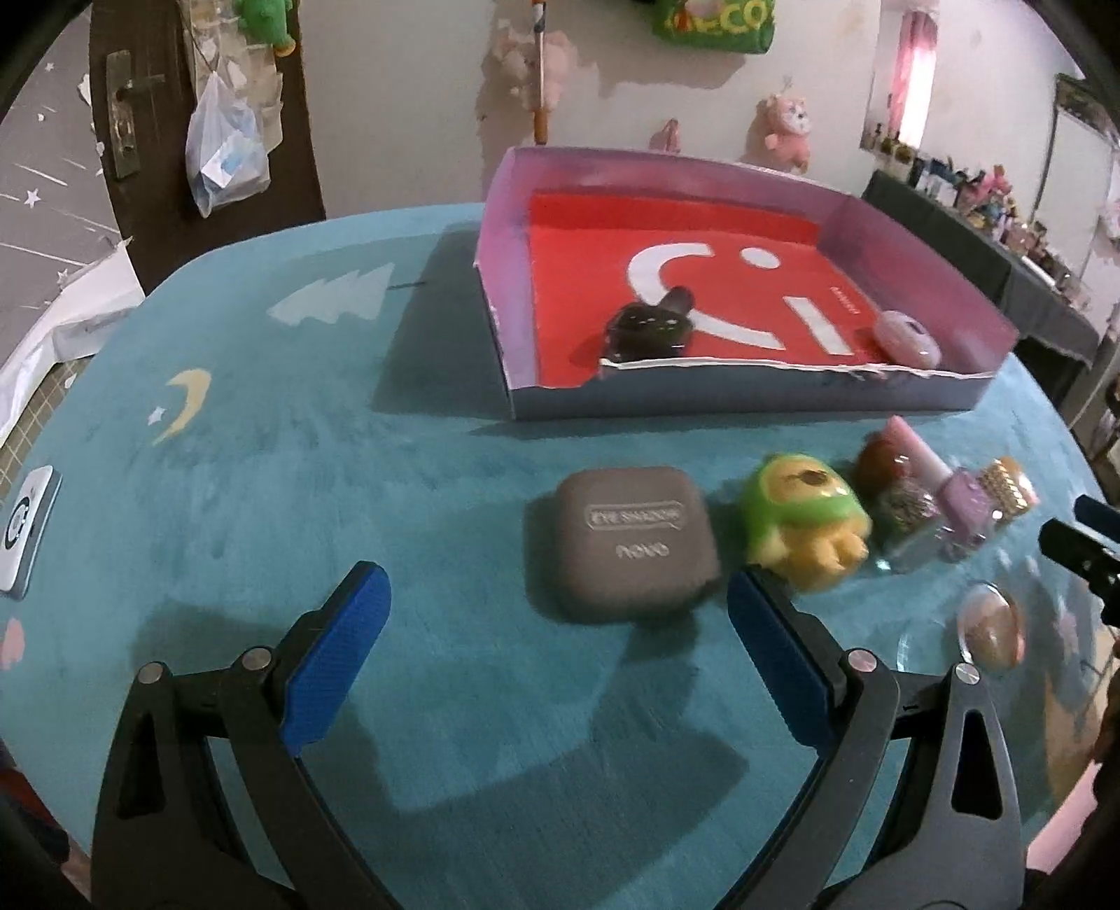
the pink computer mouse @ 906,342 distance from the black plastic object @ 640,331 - 7.2 in
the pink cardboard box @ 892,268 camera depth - 10.0 in
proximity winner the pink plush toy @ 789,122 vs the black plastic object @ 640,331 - The black plastic object
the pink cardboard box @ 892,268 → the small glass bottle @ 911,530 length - 10.7 in
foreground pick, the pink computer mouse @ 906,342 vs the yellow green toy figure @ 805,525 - The yellow green toy figure
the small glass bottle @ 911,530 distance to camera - 4.6 in
